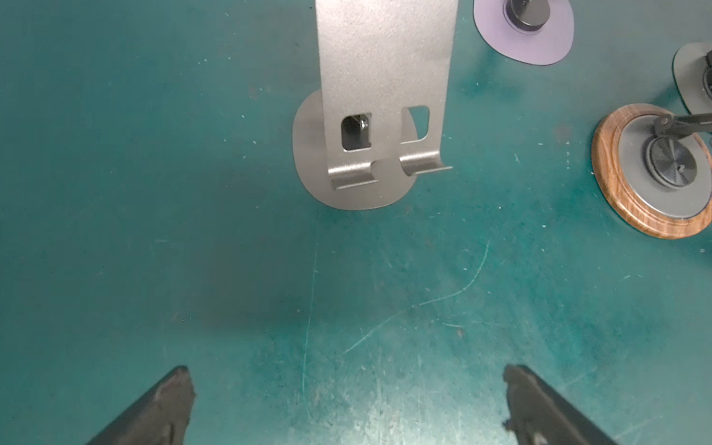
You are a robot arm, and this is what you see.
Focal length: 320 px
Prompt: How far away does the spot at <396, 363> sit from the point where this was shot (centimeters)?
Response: 18.4 centimetres

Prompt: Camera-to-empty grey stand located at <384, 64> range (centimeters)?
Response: 13.1 centimetres

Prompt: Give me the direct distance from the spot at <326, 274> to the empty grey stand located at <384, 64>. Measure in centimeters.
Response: 11.1 centimetres

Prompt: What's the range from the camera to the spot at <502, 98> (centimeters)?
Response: 23.1 centimetres

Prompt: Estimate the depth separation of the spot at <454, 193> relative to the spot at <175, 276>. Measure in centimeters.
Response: 3.3 centimetres

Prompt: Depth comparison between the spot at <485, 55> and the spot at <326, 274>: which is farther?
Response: the spot at <485, 55>

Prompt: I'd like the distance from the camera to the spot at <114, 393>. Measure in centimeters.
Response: 16.2 centimetres

